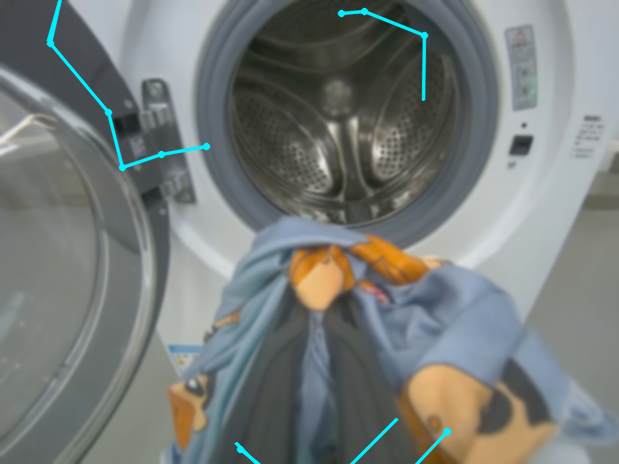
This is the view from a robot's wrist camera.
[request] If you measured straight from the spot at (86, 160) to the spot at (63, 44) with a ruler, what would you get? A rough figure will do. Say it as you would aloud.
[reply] Ninety-one millimetres
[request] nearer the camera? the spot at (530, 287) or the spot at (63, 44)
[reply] The spot at (63, 44)
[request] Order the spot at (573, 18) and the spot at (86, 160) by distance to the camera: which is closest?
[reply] The spot at (86, 160)
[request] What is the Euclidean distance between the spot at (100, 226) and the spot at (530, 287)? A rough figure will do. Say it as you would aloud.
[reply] Four hundred ninety-nine millimetres
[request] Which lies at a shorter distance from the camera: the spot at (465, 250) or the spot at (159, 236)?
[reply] The spot at (159, 236)
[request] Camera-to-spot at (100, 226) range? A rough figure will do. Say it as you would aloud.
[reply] Two hundred forty-six millimetres
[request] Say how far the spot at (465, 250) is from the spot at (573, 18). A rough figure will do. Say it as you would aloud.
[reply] Two hundred sixty-four millimetres
